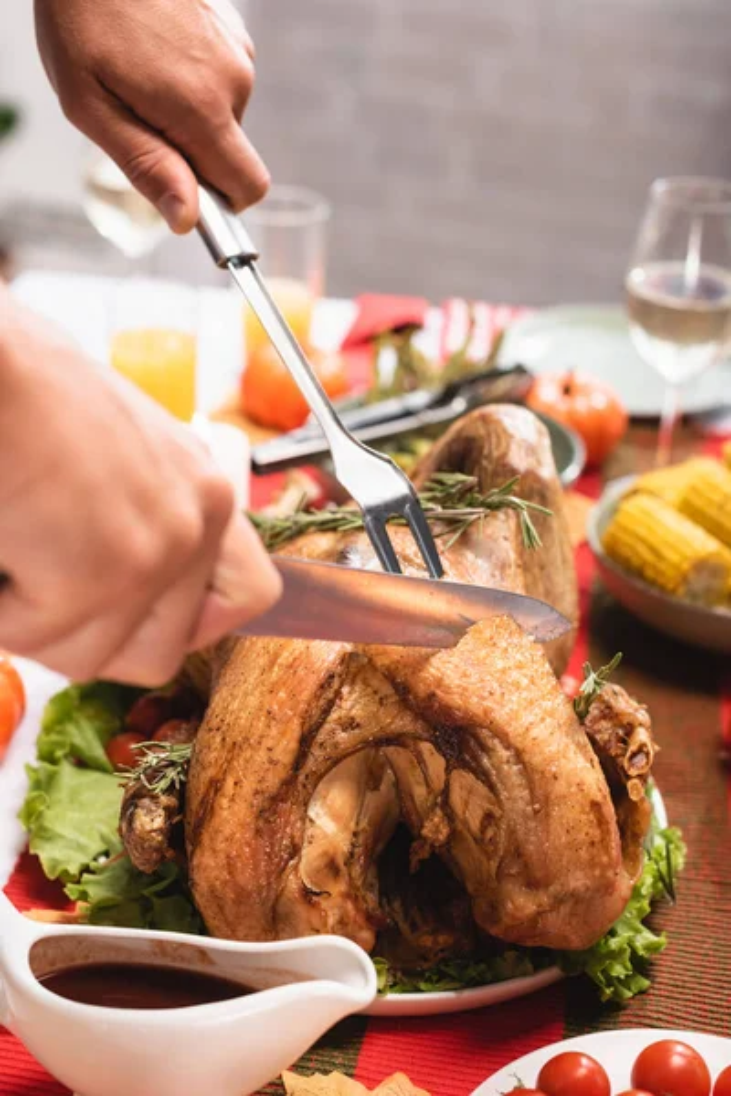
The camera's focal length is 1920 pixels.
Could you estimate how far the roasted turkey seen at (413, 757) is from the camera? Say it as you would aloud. One thousand one hundred twenty-seven millimetres
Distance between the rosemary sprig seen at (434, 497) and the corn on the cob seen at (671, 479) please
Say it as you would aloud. Three hundred thirty-seven millimetres
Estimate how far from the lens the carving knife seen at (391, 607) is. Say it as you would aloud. One thousand twenty-three millimetres
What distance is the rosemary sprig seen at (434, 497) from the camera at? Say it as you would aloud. One thousand two hundred eighty-three millimetres
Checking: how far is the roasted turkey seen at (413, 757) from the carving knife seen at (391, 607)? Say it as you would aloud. One hundred thirty-nine millimetres
